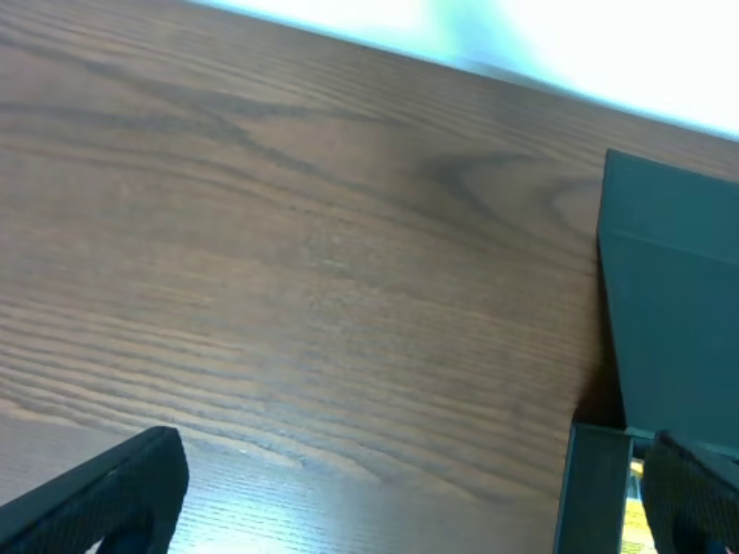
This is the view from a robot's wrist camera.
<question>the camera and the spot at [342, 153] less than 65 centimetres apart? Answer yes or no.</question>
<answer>yes</answer>
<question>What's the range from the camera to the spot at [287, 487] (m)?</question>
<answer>0.371 metres</answer>
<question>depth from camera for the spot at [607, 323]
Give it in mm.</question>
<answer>405 millimetres</answer>
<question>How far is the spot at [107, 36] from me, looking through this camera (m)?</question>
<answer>0.433 metres</answer>
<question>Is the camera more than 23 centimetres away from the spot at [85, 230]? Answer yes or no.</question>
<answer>yes</answer>
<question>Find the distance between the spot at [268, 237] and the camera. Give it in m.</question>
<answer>0.406 metres</answer>
